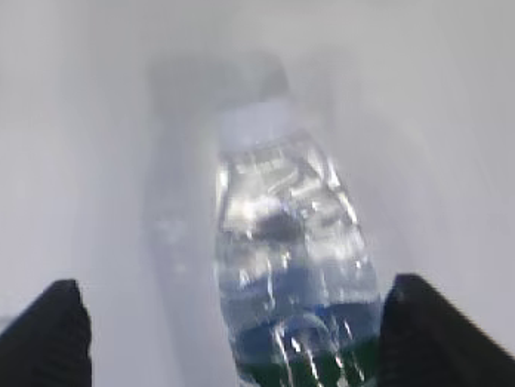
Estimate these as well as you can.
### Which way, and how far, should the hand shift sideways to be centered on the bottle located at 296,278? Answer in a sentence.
The left/right gap between the gripper fingers and the bottle located at 296,278 measures 2.8 centimetres right.

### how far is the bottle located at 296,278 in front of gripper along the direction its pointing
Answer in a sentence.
Along where the gripper points, the separation between its tips and the bottle located at 296,278 is 12.6 centimetres.

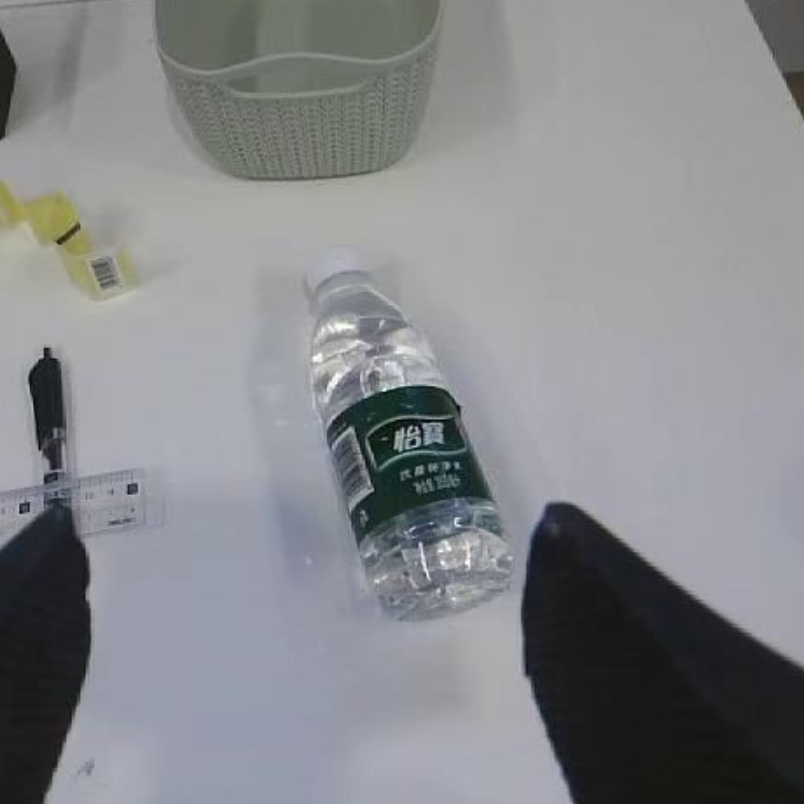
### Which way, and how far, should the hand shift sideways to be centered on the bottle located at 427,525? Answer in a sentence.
The left/right gap between the gripper fingers and the bottle measures 5.2 centimetres right.

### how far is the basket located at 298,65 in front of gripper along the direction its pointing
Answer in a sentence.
Along where the gripper points, the separation between its tips and the basket is 34.4 centimetres.

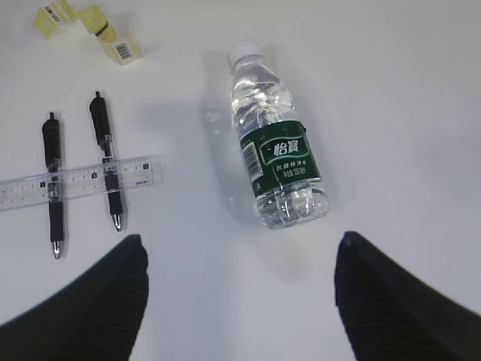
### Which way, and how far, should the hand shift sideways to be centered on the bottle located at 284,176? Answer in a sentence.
The left/right gap between the gripper fingers and the bottle measures 4.0 centimetres right.

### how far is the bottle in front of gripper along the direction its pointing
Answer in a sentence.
Along where the gripper points, the separation between its tips and the bottle is 16.6 centimetres.

